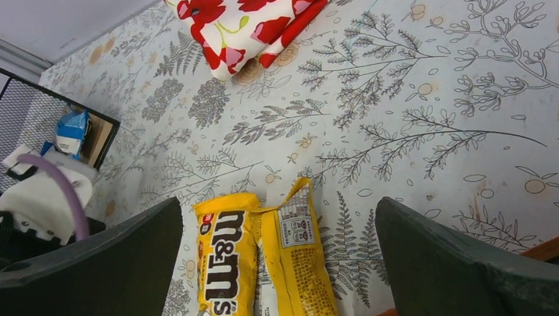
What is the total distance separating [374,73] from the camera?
258mm

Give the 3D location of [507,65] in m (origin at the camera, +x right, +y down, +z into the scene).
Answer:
(0.140, -0.057, 0.206)

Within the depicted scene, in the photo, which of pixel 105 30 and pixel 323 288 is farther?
pixel 105 30

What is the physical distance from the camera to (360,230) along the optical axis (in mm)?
224

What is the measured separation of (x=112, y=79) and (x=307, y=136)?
1.249 ft

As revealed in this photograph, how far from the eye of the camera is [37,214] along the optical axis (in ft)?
0.878

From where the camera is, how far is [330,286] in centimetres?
21.4

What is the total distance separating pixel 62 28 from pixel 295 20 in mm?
561

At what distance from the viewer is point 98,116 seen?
443 millimetres

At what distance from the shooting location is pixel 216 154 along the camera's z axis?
32.7cm

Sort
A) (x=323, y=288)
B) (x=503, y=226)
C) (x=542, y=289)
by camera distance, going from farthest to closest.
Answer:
1. (x=323, y=288)
2. (x=503, y=226)
3. (x=542, y=289)

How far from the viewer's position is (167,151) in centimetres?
37.5

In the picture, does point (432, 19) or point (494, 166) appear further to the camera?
point (432, 19)

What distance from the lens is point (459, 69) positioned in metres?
0.223

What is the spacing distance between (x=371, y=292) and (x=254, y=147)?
155 mm

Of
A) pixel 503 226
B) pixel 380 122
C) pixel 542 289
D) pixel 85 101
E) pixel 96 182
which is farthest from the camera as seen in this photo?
pixel 85 101

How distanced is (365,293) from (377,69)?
0.162 meters

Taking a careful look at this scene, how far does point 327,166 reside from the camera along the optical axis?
0.254 m

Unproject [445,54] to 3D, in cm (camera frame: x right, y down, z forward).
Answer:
(11.4, -7.1, 23.2)

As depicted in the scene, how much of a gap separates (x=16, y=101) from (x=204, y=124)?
592 millimetres

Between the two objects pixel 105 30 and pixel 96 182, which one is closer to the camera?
pixel 96 182

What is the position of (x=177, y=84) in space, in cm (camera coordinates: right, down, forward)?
(-12.2, -8.8, 40.6)

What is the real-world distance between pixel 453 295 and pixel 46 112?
73.1 cm
